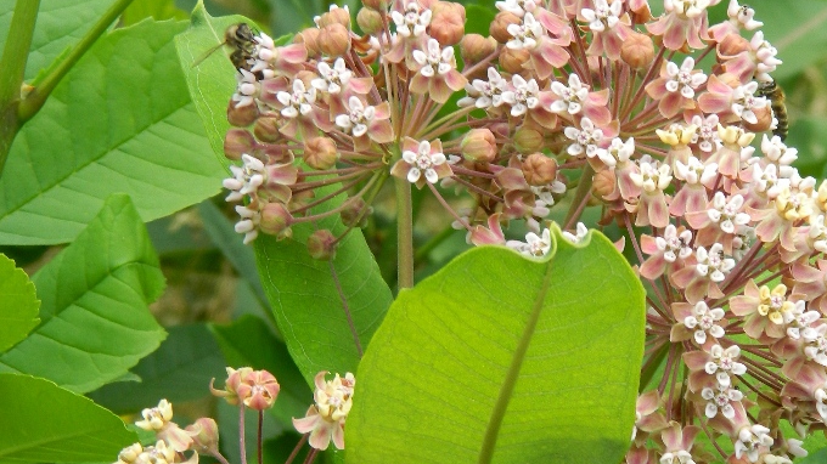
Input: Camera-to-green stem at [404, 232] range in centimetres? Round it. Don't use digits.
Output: Thirty-eight centimetres
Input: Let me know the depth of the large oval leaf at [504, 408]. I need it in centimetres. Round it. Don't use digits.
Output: Thirty-four centimetres
